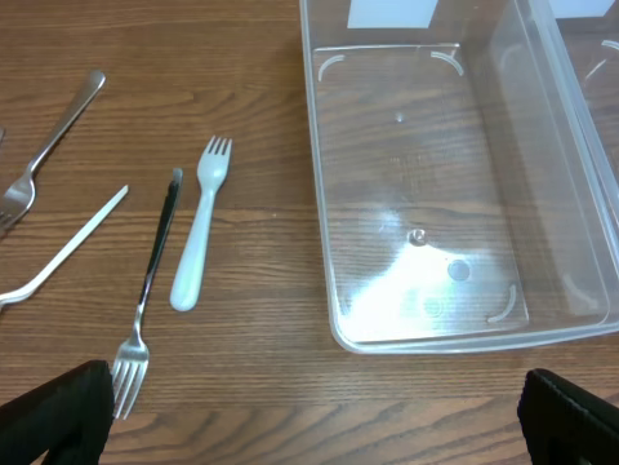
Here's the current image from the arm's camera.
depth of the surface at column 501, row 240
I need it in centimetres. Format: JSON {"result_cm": 35.8}
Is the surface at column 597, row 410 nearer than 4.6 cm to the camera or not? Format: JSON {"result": false}
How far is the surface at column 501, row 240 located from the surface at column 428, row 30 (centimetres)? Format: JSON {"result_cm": 21.8}
